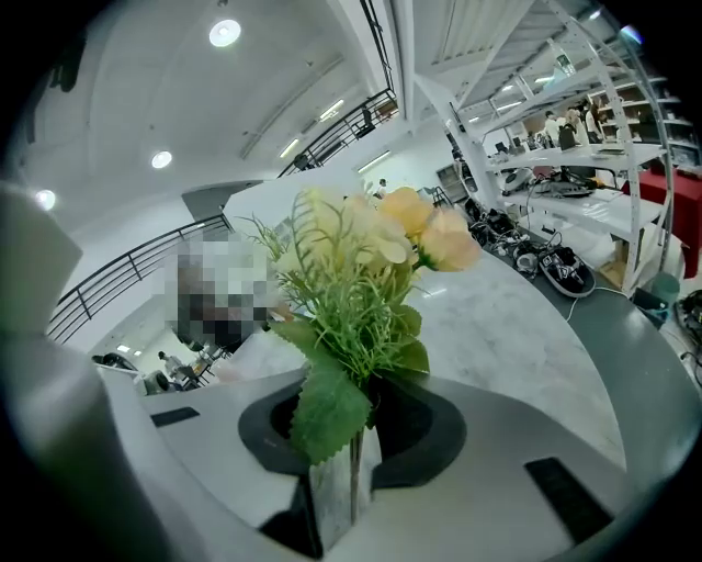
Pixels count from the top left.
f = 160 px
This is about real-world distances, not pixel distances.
Kindly provide the distance between the spot at (446, 192) and the spot at (291, 171). No need to be exact.
=> They're about 16 feet apart.
Give the 3D distance separating the spot at (417, 137) and the spot at (477, 374). No need to be exact.
=> It's about 18 feet.
From this vantage point, how far off is the spot at (225, 368)? No need to be exact.
=> The spot at (225, 368) sits about 1 foot away.
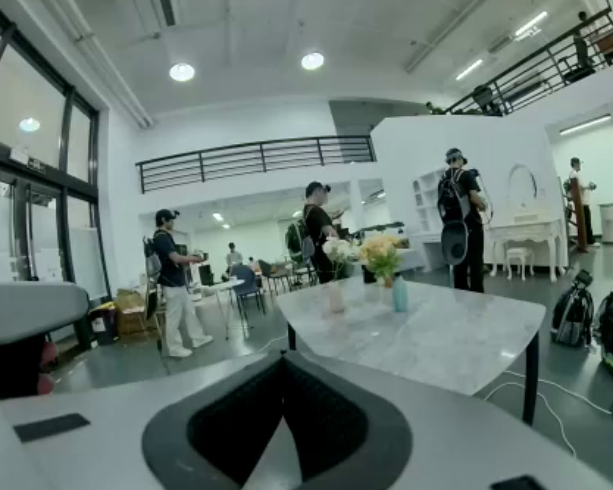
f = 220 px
Kindly provide the distance between the spot at (262, 317) and the spot at (435, 136). No need to be exact.
=> They're about 15 feet apart.
Give the 3D distance separating the spot at (215, 162) and the spot at (149, 342). No need to be exact.
=> It's about 14 feet.
From this vantage point, how far off is the spot at (125, 118)? No need to be exact.
=> The spot at (125, 118) sits about 12 feet away.
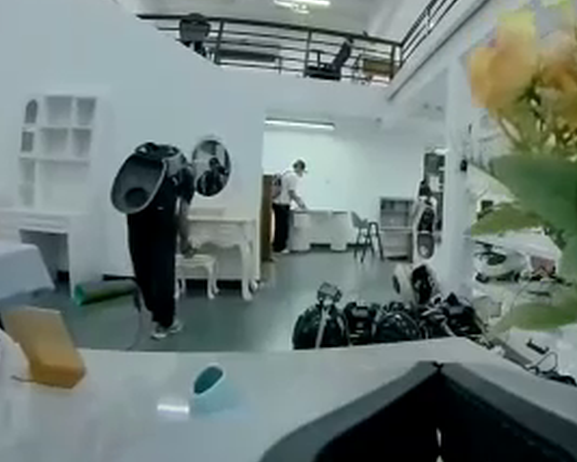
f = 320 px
Kindly provide the distance between the spot at (286, 299) and the spot at (279, 31). No need to be exact.
=> They're about 14 feet apart.
Give the 3D distance separating the spot at (210, 117) and the spot at (537, 355). No need to be exact.
=> It's about 12 feet.
From this vantage point, how far off is the spot at (193, 44)? No need to be exact.
=> The spot at (193, 44) sits about 16 feet away.
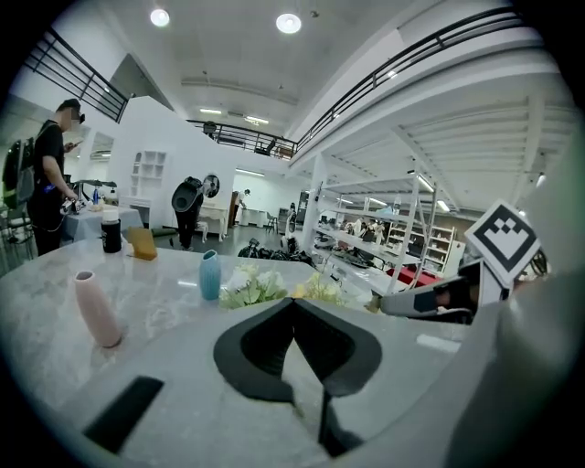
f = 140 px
Kindly provide the distance between the spot at (272, 197) and the spot at (314, 175). No need to be exact.
=> They're about 9 feet apart.
Give the 3D distance separating the spot at (182, 169) and the spot at (345, 140). No need to be exact.
=> It's about 12 feet.
From this vantage point, how far off is the spot at (335, 254)? No need to be exact.
=> The spot at (335, 254) sits about 8 feet away.
